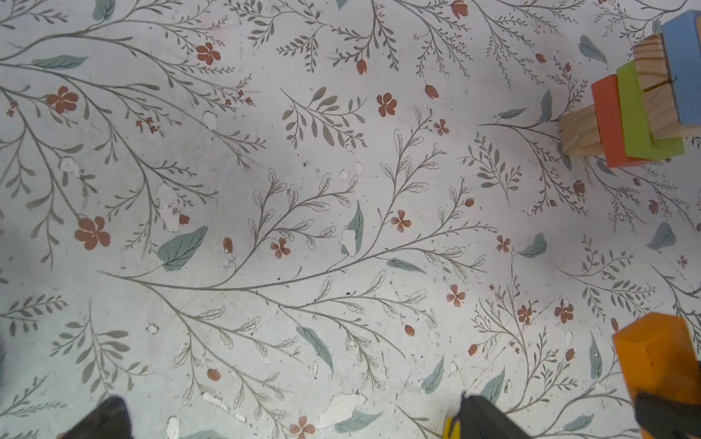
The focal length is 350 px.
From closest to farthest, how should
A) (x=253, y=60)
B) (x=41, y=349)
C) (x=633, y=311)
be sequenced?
(x=41, y=349) → (x=253, y=60) → (x=633, y=311)

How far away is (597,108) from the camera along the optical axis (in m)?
0.286

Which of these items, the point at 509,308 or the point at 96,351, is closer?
the point at 96,351

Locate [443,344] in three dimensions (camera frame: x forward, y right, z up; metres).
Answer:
(0.254, 0.061, -0.080)

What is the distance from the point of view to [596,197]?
12.60 inches

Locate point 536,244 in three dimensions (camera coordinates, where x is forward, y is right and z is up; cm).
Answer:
(29.3, 13.9, -1.8)

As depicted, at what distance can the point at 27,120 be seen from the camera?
17.7 cm

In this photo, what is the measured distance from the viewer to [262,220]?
219mm

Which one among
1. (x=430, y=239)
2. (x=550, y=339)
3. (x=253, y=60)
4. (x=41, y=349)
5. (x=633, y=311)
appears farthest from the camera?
(x=633, y=311)

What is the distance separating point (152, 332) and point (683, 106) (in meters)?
0.338

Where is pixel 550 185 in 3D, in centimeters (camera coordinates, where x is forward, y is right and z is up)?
(30.5, 15.5, 2.5)

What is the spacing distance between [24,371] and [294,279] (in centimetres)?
15.2

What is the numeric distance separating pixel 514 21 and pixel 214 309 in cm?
31.9

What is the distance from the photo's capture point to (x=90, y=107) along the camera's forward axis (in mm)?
189

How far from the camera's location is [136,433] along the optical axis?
0.588 ft

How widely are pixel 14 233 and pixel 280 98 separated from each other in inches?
6.78

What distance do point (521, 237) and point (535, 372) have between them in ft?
0.299

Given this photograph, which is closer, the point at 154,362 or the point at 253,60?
the point at 154,362

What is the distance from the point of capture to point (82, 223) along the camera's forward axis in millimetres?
181

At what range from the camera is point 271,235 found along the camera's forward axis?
220 millimetres

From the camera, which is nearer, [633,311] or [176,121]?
[176,121]

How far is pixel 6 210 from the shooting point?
16.8cm

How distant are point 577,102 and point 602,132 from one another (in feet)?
0.180
